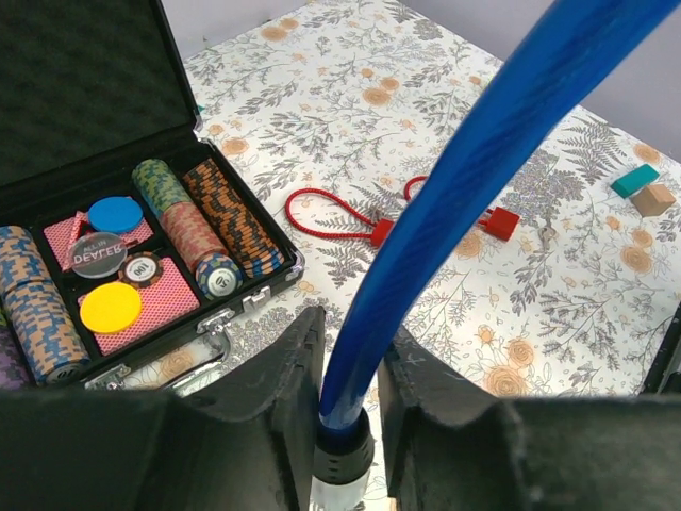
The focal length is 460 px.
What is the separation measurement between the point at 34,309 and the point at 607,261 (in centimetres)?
59.6

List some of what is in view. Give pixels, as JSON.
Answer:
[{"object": "blue cable", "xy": [498, 138]}]

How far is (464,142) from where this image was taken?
69mm

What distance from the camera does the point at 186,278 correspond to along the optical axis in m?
0.44

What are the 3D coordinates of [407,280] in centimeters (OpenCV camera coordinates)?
(1.3, 0.5, 8.6)

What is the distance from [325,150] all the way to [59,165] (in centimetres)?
29.4

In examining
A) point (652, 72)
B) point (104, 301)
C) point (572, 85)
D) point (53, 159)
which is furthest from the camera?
point (652, 72)

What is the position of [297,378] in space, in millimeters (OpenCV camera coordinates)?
(-8, 24, 89)

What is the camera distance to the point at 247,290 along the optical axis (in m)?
0.42

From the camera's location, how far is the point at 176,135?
1.684 feet

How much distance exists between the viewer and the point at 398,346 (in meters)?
0.11

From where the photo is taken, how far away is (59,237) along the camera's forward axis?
457mm

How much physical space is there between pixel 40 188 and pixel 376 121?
15.90 inches

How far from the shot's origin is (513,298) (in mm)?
494

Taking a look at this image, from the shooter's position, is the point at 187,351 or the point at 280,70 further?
the point at 280,70

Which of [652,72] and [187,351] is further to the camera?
[652,72]

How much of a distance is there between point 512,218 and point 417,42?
0.39 m

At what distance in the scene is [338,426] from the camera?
0.369 feet
